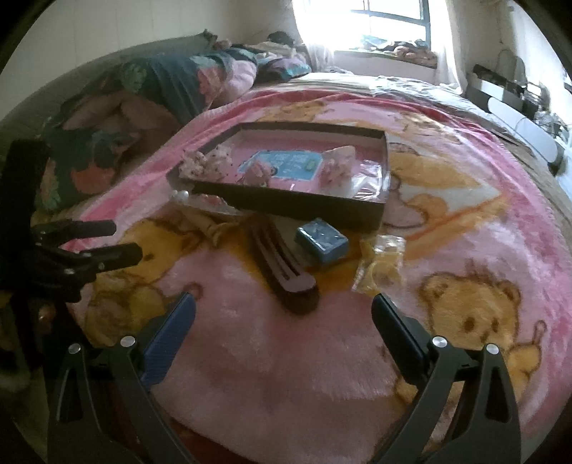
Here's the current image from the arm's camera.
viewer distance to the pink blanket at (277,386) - 12.9 cm.
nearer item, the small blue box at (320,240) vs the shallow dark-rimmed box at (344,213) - The small blue box.
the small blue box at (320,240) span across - 4.5 cm.
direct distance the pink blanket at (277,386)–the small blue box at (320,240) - 12.2 cm.
